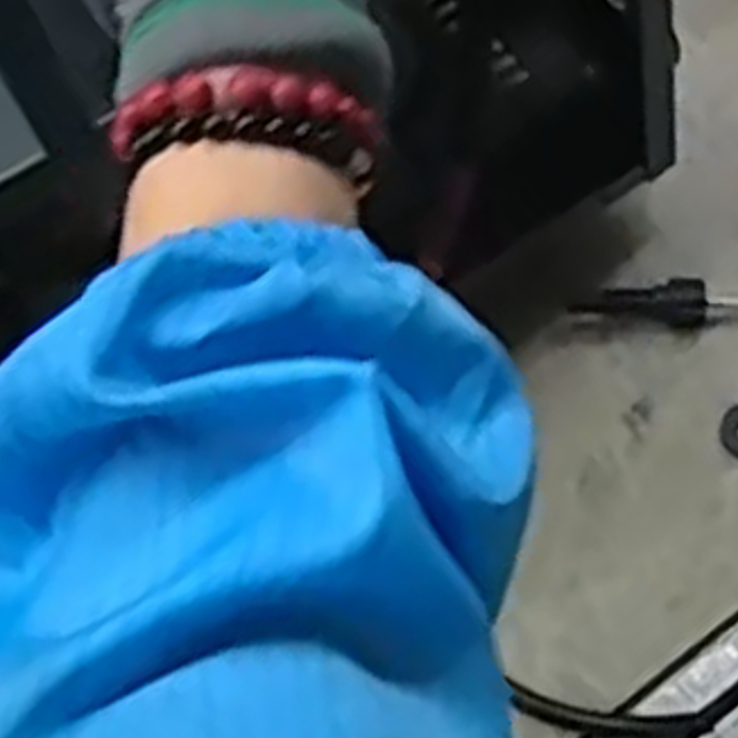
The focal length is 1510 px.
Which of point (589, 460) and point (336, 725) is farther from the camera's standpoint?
point (589, 460)

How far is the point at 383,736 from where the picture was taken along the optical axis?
275 millimetres

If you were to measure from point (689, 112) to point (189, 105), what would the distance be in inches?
14.45

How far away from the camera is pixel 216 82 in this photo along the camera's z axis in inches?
12.07

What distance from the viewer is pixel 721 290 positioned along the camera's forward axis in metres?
0.581

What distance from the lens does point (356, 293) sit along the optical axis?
0.287m

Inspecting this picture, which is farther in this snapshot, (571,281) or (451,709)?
(571,281)

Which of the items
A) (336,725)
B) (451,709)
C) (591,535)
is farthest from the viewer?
(591,535)

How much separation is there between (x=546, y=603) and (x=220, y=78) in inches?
11.30

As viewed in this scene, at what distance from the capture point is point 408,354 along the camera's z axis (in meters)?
0.289

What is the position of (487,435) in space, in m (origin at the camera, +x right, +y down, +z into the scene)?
(0.024, 0.013, 0.310)

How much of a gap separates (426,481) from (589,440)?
11.29 inches

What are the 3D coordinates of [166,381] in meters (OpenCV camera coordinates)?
(-0.035, 0.002, 0.276)

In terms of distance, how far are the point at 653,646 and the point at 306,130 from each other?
282 mm

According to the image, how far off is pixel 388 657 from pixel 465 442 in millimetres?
47

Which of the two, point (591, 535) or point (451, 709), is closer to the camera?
point (451, 709)

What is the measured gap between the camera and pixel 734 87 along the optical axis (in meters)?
0.633

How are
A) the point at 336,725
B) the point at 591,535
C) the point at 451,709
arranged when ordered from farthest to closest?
the point at 591,535 → the point at 451,709 → the point at 336,725

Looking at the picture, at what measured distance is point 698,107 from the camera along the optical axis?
0.628m

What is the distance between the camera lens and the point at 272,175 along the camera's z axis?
1.013 feet

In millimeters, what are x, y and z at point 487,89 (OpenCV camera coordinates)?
(47, -112, 600)

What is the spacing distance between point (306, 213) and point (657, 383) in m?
0.288

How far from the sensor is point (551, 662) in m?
0.532
